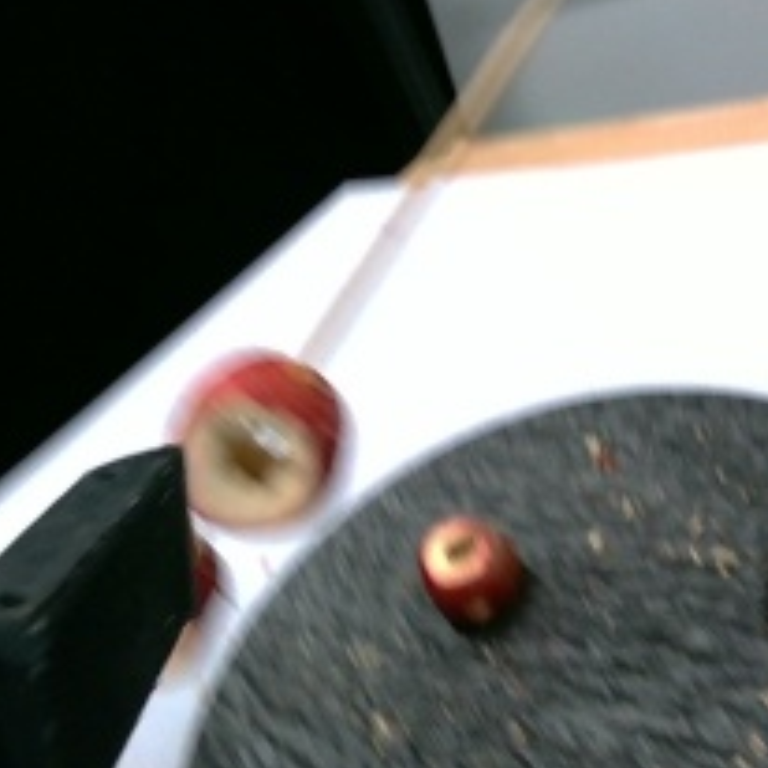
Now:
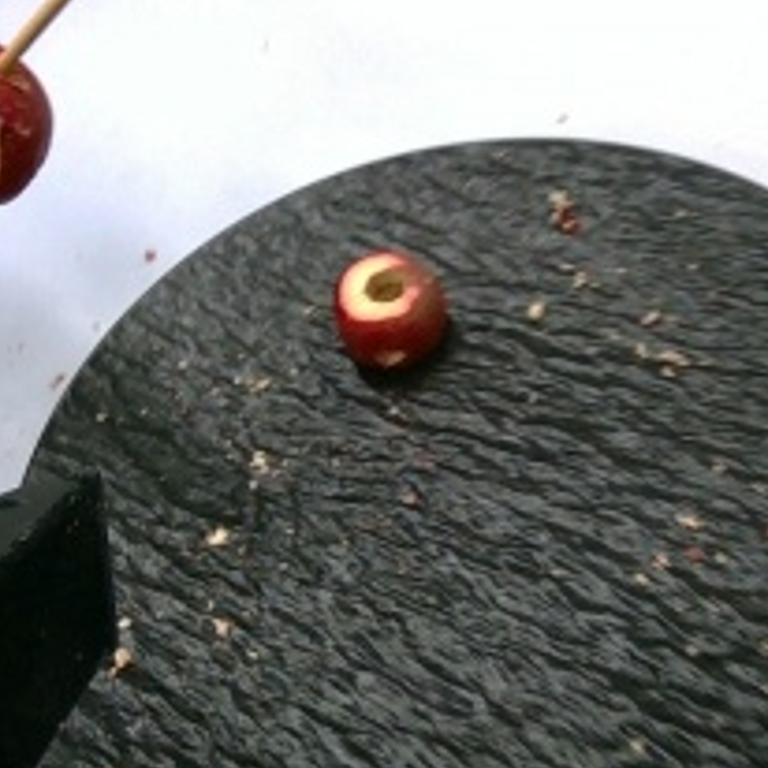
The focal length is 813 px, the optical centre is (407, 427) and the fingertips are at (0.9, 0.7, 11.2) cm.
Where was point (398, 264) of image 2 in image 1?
[465, 525]
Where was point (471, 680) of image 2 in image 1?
out of view
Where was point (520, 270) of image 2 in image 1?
[575, 512]
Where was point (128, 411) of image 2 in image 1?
[265, 703]
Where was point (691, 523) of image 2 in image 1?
out of view
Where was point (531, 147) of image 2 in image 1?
[560, 406]
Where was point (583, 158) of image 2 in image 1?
[606, 405]
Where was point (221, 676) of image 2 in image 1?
out of view
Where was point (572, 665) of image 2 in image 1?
out of view
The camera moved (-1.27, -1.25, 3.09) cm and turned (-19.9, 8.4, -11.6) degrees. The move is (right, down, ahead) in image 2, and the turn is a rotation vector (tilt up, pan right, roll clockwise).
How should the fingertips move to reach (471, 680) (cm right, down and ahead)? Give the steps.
Same point in image 1: out of view, so can't triangulate
Depth by eye ≈ 16.1 cm
Right of the camera = (x − centre x) × depth ÷ focal length = (471 − 407) × 16.1 ÷ 813 = 1.3 cm
Down from the camera = (y − centre y) × depth ÷ focal length = (680 − 427) × 16.1 ÷ 813 = 5.0 cm
Offset = (right, down, depth) − fingertips = (1.3, 5.0, 16.1) − (0.9, 0.7, 11.2) = (0.4, 4.3, 4.9) cm
Between the fingers? no
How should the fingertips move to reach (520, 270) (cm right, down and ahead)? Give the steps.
Same point in image 1: (575, 512)
Lens distortion: small
Without the rotation = (575, 512) rotated by (19.9, -8.4, 11.6) degrees = (464, 248)
Shift in x = 464 − 520 = -56 px
Pixels from centre = 464 − 407 = 57 px
Depth = (focal length × move right − pixels from centre × move ahead) ÷ shift = (813 × (-1.27) − 57 × 3.09) ÷ (-56) = (-1032.51 − 176.13) ÷ (-56) = -1208.64 ÷ (-56) = 21.6 cm
Right of the camera = (x − centre x) × depth ÷ focal length = (520 − 407) × 21.6 ÷ 813 = 3.0 cm
Down from the camera = (y − centre y) × depth ÷ focal length = (270 − 427) × 21.6 ÷ 813 = -4.2 cm
Offset = (right, down, depth) − fingertips = (3.0, -4.2, 21.6) − (0.9, 0.7, 11.2) = (2.1, -4.9, 10.4) cm
Between the fingers? no
